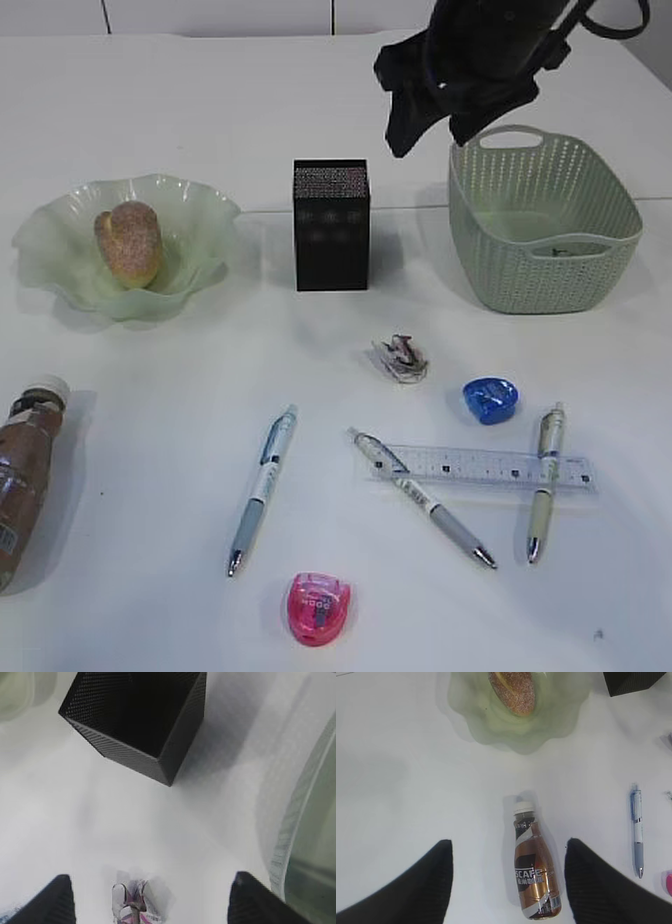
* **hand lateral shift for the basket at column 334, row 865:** 6.1 inches to the right.
